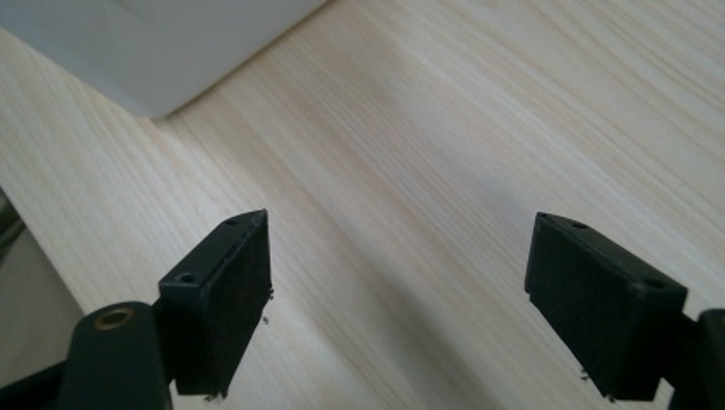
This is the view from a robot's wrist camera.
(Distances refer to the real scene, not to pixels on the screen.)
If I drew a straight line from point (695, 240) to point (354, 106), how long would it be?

Approximately 15.7 centimeters

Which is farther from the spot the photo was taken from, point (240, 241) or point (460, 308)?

Point (460, 308)

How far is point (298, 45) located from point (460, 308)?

Approximately 14.6 centimeters

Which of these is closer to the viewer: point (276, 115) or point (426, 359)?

Point (426, 359)

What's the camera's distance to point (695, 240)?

Approximately 15.5 centimeters

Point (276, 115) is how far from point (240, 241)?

Approximately 10.8 centimeters

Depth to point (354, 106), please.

Approximately 17.6 centimeters

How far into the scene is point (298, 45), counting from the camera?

Approximately 18.5 centimeters

